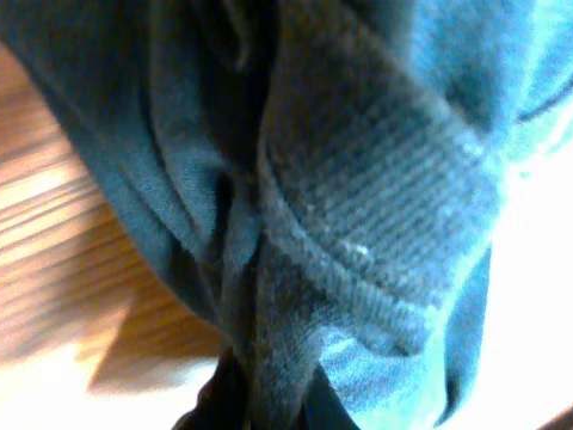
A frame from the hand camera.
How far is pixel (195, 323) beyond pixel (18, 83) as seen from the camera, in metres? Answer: 0.058 m
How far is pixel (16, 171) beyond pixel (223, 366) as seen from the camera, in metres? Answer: 0.021 m
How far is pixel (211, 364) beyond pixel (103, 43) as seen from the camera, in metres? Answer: 0.077 m
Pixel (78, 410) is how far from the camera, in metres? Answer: 0.141 m
